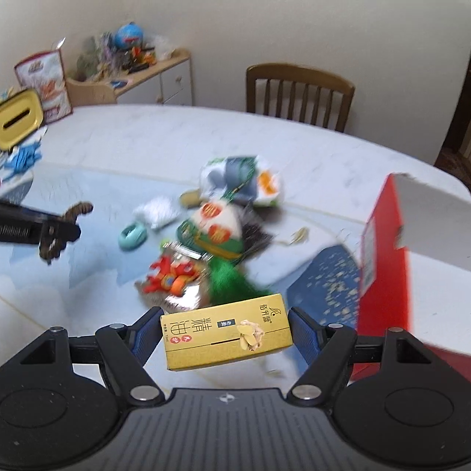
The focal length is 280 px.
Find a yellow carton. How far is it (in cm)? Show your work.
Pixel: (225, 333)
Edge pixels: (220, 305), (231, 361)
Size in the image = sqrt((231 - 220)^2 + (361 - 305)^2) = 57 px
Physical size ≈ 2.8 cm
Distance = focal length * physical size / size in the image = 280 * 2.8 / 57 = 13.8 cm
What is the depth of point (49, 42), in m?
0.64
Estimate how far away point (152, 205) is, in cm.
35.9
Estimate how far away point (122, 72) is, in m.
0.90
